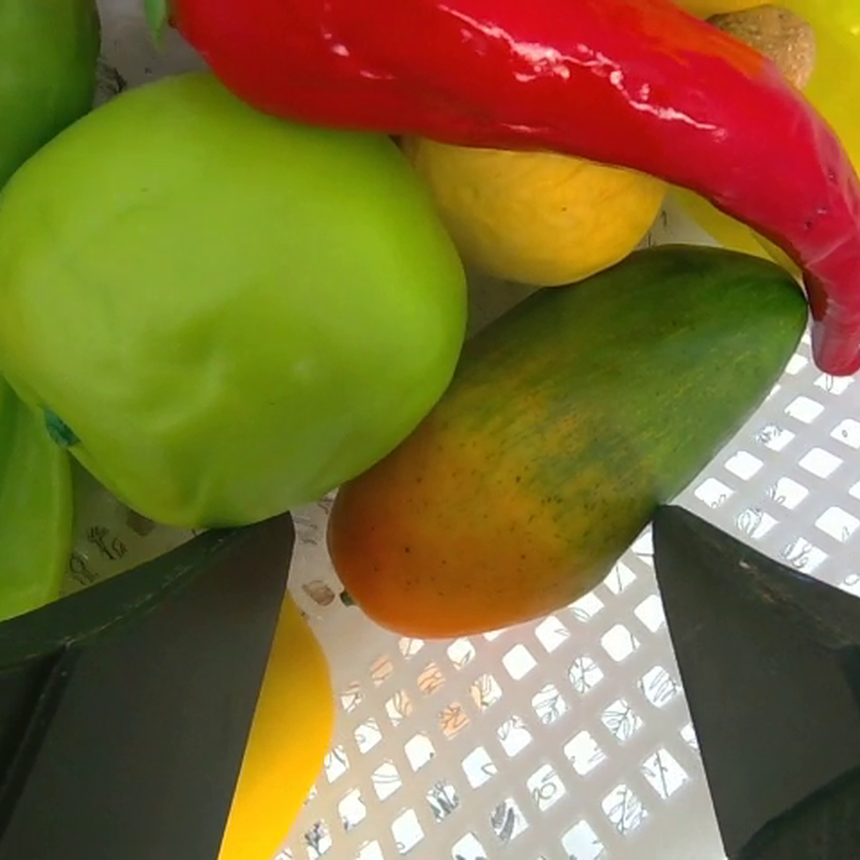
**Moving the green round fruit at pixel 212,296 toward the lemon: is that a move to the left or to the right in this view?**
right

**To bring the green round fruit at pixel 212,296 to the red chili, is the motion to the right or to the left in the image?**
right

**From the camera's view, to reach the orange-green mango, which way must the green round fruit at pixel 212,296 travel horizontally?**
right

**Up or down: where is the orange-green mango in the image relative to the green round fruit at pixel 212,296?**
down

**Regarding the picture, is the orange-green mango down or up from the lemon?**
down

